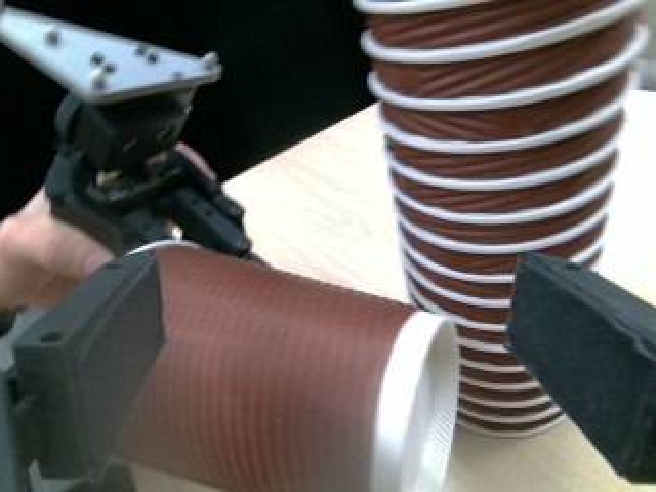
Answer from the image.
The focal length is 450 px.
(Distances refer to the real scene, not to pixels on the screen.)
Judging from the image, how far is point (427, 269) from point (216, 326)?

93 mm

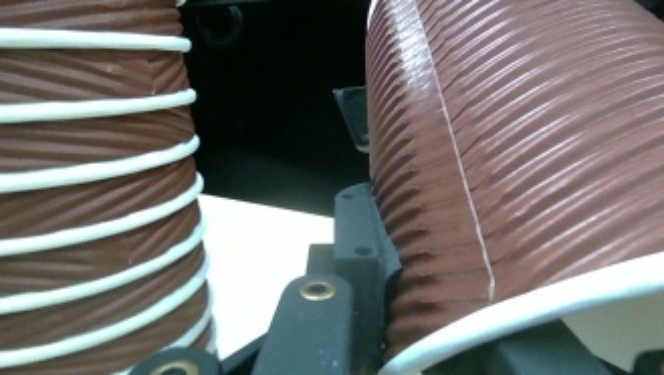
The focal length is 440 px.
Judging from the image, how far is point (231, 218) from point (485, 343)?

503 mm

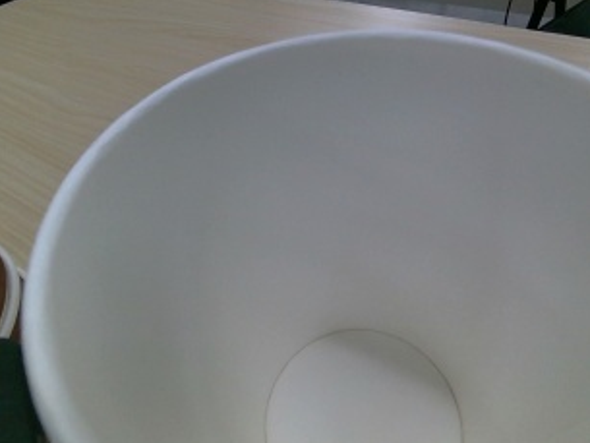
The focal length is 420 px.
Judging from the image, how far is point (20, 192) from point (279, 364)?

189 mm

